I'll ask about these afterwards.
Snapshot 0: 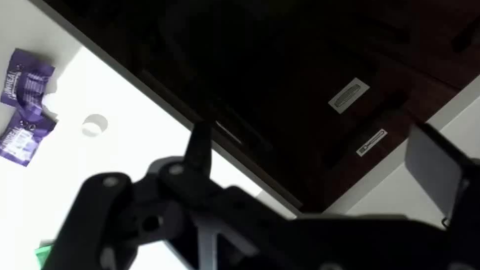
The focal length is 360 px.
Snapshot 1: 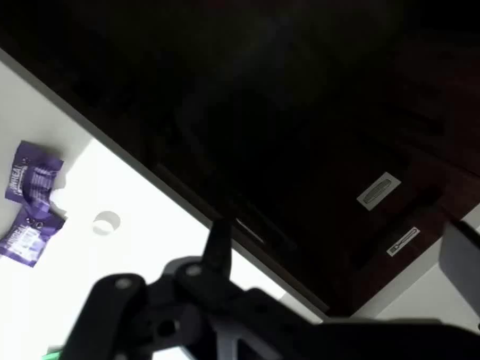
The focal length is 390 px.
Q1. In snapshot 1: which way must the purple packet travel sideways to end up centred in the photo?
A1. right

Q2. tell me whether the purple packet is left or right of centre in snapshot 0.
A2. left

